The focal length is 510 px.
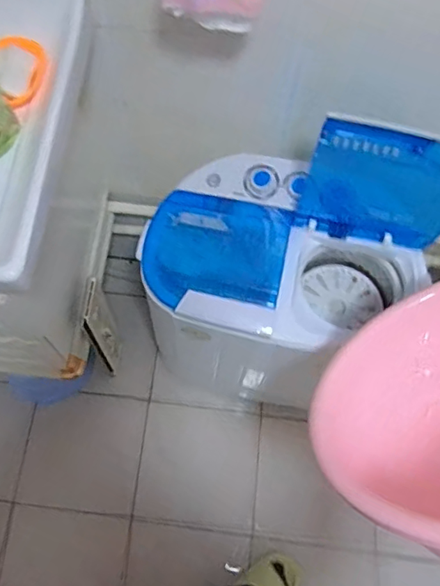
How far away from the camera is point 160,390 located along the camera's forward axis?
1.407 m

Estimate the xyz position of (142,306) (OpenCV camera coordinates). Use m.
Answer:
(-0.217, 0.040, 1.396)

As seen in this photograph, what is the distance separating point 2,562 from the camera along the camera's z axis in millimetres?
1217

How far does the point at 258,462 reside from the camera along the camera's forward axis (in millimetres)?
1360

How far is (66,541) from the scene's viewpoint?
1.272m

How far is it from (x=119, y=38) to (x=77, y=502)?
1.104 m

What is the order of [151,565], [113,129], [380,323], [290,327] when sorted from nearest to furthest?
[380,323]
[290,327]
[113,129]
[151,565]

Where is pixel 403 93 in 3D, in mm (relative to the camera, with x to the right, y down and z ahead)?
(319, -347, 941)

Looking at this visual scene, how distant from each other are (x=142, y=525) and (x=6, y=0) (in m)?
1.203

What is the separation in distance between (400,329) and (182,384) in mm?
749

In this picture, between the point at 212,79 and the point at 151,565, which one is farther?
the point at 151,565

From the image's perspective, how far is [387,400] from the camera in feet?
2.528

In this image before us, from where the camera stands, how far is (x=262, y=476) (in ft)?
4.398

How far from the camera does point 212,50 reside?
88.5 cm

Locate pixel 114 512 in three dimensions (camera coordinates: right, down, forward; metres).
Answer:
(-0.283, 0.589, 1.313)

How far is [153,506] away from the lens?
4.363 ft

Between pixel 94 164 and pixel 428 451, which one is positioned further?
pixel 94 164

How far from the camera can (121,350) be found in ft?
4.568

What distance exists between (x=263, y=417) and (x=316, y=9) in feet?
3.179

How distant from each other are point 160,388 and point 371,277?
25.38 inches

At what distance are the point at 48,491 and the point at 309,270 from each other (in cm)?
89.0

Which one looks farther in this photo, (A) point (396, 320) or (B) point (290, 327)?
(B) point (290, 327)

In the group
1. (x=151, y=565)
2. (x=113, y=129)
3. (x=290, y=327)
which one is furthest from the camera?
(x=151, y=565)
